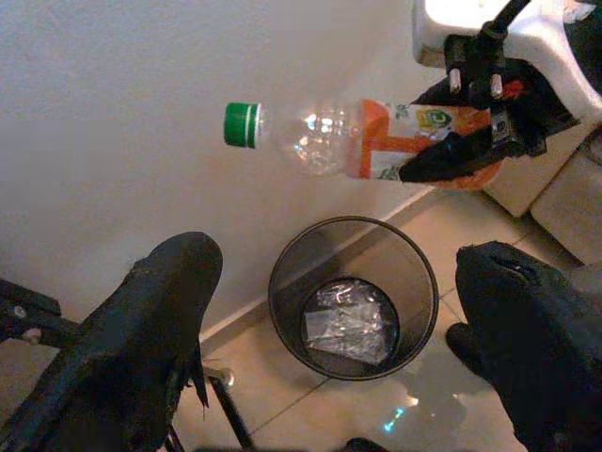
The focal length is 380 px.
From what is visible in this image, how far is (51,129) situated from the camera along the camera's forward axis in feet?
0.971

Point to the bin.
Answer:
[283, 288]

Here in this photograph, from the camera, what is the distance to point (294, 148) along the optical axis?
26.1cm

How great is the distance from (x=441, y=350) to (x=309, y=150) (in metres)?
0.645

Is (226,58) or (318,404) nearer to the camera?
(226,58)

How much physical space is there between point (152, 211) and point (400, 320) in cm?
52.0

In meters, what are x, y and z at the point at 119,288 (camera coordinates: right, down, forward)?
(-0.034, 0.011, 0.073)

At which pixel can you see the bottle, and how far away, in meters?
(356, 139), 0.241 meters

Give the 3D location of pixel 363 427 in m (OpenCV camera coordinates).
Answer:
(0.114, 0.379, 0.740)

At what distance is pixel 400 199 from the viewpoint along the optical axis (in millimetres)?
801

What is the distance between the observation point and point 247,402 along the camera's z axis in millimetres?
750

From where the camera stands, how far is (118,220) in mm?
401

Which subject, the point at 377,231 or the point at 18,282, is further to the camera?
the point at 377,231

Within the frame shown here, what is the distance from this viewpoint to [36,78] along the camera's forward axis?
26.3 centimetres

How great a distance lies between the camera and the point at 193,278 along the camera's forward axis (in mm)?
85

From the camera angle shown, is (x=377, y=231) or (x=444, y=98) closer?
(x=444, y=98)

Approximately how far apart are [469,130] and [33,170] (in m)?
0.326

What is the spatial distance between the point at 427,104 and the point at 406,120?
34 millimetres

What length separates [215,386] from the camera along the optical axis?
75.4 centimetres
